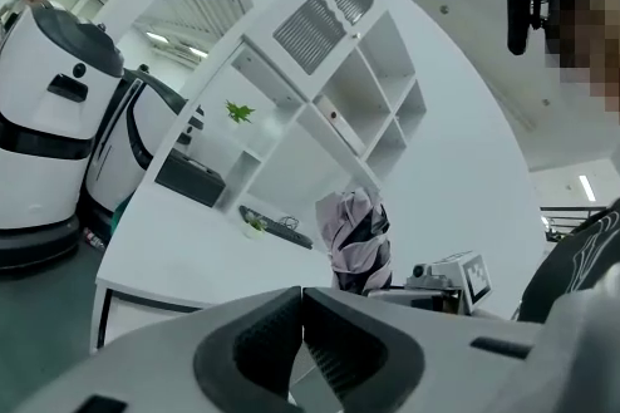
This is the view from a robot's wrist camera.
Input: Quick one: is the umbrella under 0.2 metres wide? Yes or no?
Output: Yes
Input: In the real world, how long is the umbrella?
Output: 0.107 metres
